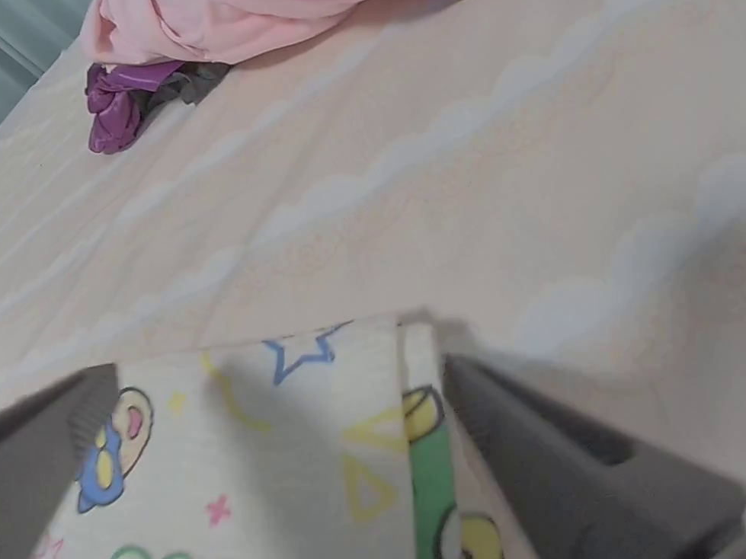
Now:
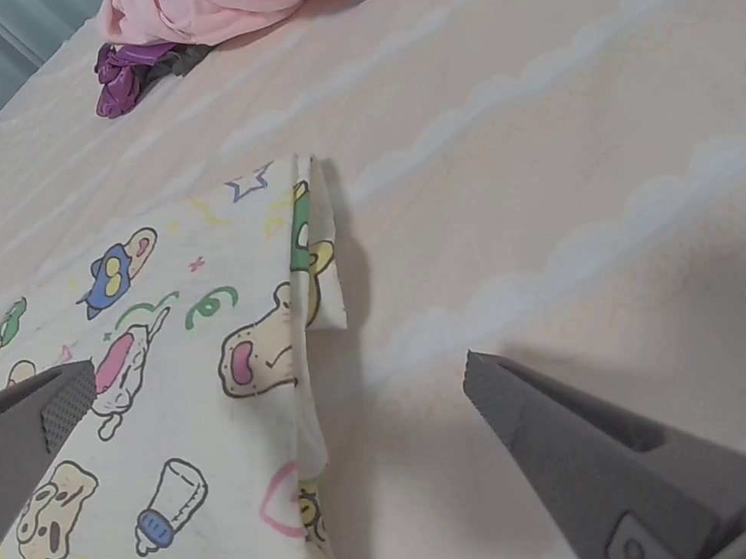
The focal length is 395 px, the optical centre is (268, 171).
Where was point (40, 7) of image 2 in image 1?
[38, 16]
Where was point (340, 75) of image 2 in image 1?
[447, 123]
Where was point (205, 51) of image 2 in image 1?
[223, 71]
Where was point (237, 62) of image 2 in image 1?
[271, 89]
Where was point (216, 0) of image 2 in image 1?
[239, 3]
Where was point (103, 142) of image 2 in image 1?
[97, 187]
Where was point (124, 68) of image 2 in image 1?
[119, 93]
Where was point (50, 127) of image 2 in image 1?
[43, 155]
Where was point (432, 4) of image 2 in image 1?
[572, 15]
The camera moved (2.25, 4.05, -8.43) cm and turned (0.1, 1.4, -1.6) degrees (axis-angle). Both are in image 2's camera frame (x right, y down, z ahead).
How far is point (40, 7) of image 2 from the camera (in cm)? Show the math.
Match in image 1: (38, 16)
Lens distortion: too large to triangulate
Depth by eye ~ 141.8 cm
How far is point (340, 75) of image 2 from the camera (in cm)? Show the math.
Match in image 1: (447, 123)
Lens distortion: too large to triangulate
Depth by eye ~ 22.7 cm
